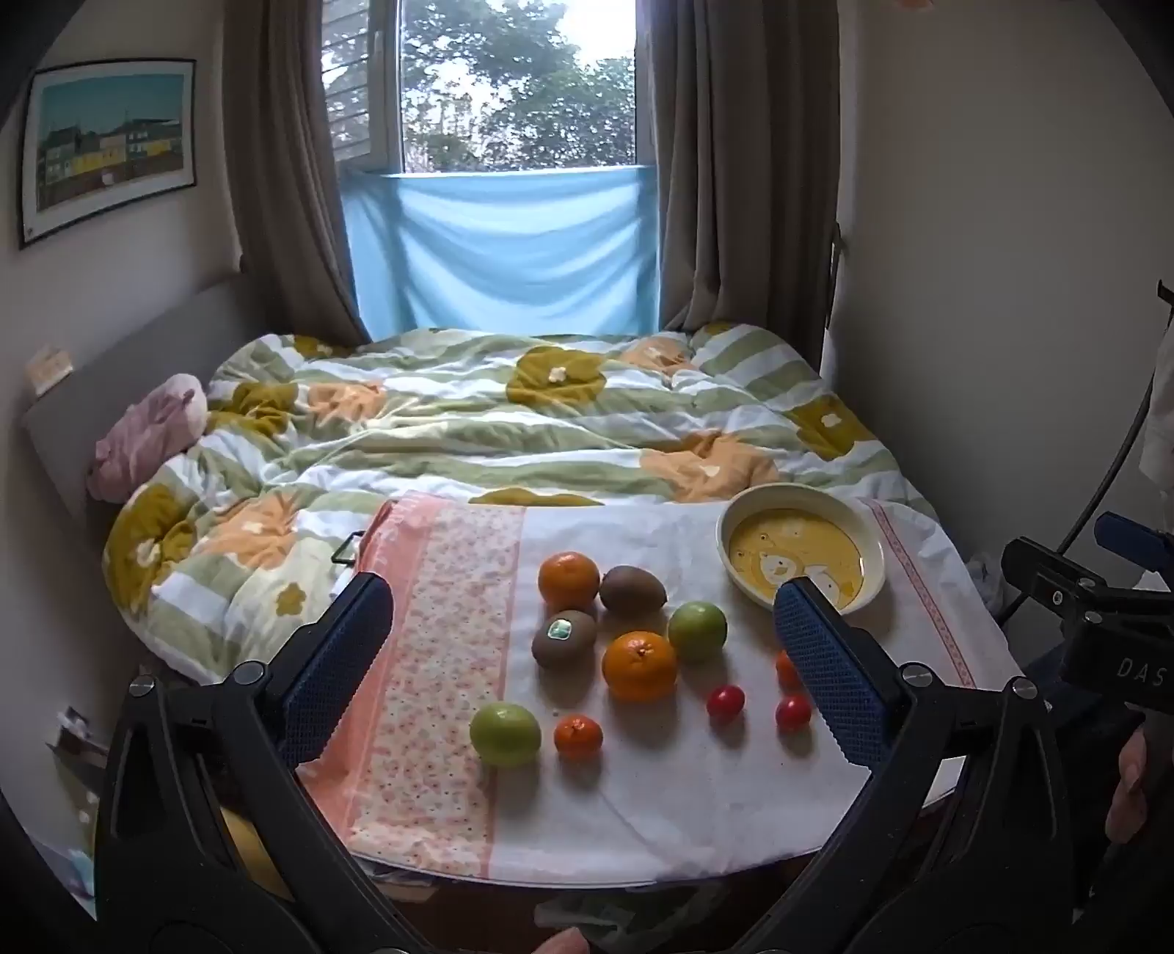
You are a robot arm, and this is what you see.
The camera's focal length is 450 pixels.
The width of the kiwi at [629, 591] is 0.060 m.
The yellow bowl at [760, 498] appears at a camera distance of 0.501 m.
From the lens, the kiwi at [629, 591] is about 0.385 m away.
